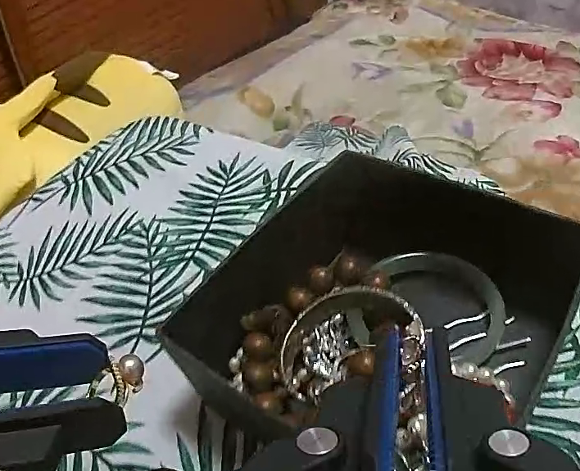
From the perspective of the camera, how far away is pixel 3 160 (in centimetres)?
58.0

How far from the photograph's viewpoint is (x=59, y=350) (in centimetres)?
14.3

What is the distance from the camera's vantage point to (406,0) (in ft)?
4.051

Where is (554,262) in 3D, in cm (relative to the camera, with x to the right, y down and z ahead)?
(11.1, 1.2, 19.3)

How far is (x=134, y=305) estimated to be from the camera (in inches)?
11.04

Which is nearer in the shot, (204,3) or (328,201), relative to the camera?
(328,201)

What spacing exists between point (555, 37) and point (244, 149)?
1.028m

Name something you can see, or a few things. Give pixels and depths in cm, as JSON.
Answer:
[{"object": "yellow plush toy", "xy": [63, 125], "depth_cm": 65.5}, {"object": "black open box", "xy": [218, 350], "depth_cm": 21.5}, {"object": "floral blanket", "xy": [536, 101], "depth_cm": 86.1}, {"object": "pearl", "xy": [124, 373], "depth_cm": 15.1}]

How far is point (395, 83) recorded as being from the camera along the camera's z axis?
98.0 cm

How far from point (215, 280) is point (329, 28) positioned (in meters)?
1.099

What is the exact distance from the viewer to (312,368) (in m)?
0.206

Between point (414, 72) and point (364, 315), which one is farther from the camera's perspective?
point (414, 72)

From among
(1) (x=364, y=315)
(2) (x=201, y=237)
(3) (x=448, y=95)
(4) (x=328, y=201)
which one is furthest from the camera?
(3) (x=448, y=95)

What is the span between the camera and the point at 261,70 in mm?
992

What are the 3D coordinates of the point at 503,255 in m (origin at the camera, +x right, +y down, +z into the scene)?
(0.096, 0.009, 0.213)

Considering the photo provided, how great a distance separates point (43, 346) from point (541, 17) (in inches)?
81.44

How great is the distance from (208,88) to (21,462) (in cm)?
89.6

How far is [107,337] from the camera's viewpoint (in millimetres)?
267
